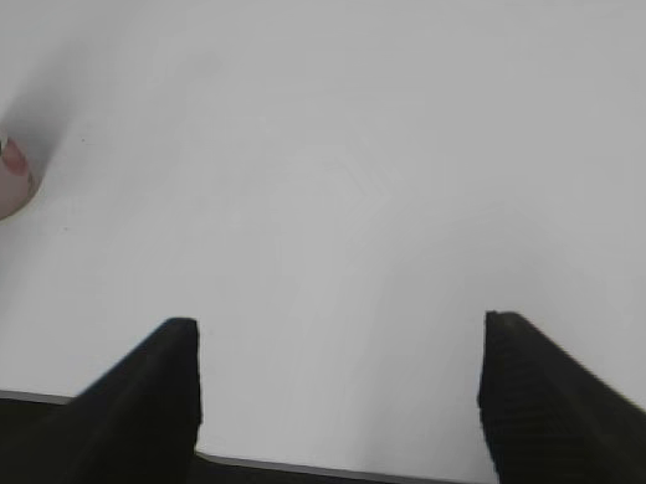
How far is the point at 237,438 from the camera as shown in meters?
0.350

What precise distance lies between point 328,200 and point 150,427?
0.349 m

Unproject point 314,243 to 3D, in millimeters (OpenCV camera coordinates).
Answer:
(-5, 1, 418)

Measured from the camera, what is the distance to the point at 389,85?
0.498 metres

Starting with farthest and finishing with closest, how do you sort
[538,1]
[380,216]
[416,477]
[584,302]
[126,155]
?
[538,1], [126,155], [380,216], [584,302], [416,477]

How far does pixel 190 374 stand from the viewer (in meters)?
0.113

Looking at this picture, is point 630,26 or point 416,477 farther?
point 630,26

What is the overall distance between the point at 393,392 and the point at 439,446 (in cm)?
3.9

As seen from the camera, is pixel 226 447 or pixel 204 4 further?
pixel 204 4

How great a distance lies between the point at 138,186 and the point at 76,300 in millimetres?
98

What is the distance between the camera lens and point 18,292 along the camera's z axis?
419 mm

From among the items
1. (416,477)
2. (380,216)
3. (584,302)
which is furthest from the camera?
(380,216)

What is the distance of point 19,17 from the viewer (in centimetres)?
58.8

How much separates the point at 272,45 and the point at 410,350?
1.012 ft

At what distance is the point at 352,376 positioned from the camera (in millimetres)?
364

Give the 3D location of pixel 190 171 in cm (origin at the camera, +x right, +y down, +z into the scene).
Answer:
(-10.0, -5.3, 46.5)

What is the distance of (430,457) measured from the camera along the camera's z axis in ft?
1.099

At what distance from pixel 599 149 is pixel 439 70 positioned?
14.4 cm

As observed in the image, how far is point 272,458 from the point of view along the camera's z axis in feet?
1.124

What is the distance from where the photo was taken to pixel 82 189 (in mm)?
465

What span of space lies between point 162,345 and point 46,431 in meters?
0.025

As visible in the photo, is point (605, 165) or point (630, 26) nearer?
point (605, 165)

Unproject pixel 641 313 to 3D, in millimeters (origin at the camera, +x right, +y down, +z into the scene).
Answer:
(195, 44, 369)
